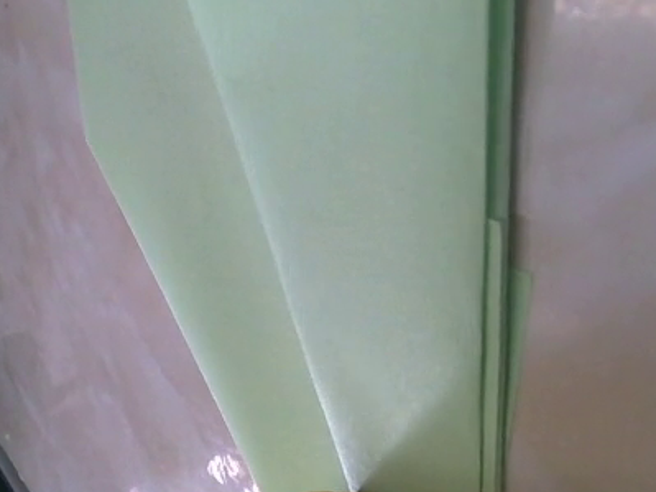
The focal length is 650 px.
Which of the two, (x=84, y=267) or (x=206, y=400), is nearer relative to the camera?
(x=206, y=400)

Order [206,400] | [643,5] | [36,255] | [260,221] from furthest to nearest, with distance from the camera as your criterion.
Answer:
[36,255] > [206,400] > [260,221] > [643,5]

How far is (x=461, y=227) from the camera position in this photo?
6.6cm

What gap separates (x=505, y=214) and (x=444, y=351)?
0.059ft

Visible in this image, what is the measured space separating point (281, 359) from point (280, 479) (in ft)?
0.077

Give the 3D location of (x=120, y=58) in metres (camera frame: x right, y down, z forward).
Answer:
(-0.036, -0.032, 0.113)

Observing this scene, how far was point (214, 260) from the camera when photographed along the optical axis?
0.106 m

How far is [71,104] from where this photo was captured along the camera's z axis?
139 mm

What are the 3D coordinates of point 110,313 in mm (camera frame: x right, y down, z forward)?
(-50, 16, 148)

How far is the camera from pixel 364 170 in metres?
0.074

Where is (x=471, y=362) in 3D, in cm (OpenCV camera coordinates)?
(1.5, 1.3, 6.9)

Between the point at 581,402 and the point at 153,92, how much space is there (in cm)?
8.1

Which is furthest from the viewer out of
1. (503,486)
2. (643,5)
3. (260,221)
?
(260,221)

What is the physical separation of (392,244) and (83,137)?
3.54 inches

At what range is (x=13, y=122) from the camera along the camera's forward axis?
17.1cm

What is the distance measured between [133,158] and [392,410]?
69mm

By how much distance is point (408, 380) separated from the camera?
77mm

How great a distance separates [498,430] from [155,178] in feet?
0.245

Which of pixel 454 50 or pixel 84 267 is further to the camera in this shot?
pixel 84 267

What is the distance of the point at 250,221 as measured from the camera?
0.095m

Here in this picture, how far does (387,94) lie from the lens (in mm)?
69

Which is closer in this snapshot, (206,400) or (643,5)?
(643,5)

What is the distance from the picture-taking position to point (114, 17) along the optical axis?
0.361 feet
